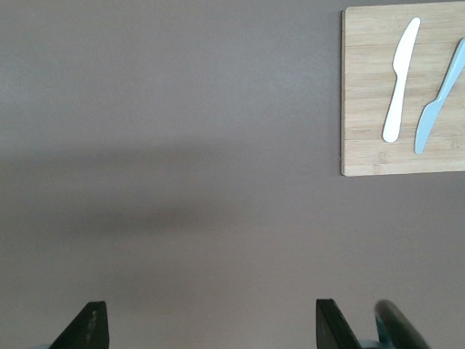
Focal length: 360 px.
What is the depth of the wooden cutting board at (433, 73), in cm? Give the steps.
Actual size ≈ 23.7 cm
Edges: (433, 3), (433, 171)
Apparent size = 171 - 3 = 168 px
Depth = focal length × actual size / apparent size = 360 × 23.7 / 168 = 50.8 cm
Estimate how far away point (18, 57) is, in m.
0.503
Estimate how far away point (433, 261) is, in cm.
56.8
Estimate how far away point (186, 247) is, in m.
0.560
